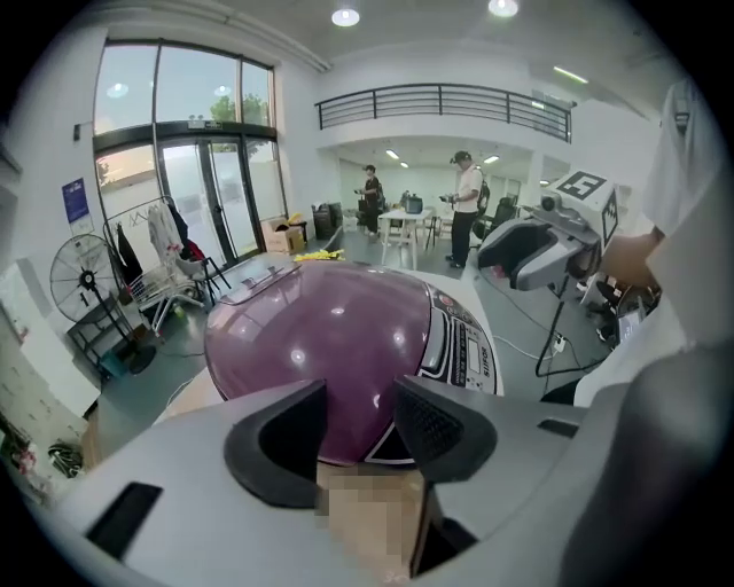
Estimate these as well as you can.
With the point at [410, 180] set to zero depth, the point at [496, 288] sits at -3.11 m.
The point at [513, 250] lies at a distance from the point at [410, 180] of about 6.44 m.
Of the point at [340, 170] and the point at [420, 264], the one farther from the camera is the point at [340, 170].
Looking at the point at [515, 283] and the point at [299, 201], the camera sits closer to the point at [515, 283].
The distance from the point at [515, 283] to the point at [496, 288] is 2.55 m.
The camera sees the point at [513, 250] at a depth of 0.17 m.
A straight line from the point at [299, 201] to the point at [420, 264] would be 3.29 m long.
